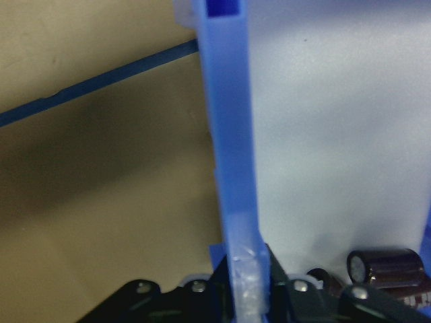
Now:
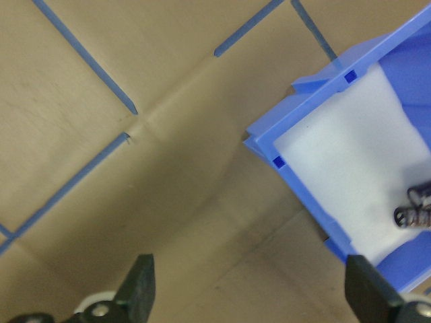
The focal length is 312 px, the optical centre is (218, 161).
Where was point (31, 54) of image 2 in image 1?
out of view
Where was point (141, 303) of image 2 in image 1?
on the gripper
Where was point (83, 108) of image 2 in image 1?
out of view
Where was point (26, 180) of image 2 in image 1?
[61, 40]
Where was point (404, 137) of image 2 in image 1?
out of view
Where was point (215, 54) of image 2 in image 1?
out of view
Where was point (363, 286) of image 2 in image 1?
on the gripper
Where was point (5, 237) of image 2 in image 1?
out of view
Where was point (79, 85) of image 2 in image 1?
out of view
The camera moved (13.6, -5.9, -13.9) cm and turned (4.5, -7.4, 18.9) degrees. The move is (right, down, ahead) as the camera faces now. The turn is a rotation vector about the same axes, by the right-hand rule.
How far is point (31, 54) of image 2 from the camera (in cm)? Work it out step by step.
Match in image 1: out of view, so can't triangulate
Depth ≈ 36.9 cm
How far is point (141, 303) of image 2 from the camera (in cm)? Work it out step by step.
Match in image 1: it moves with the camera, so can't triangulate
Depth ≈ 12.1 cm
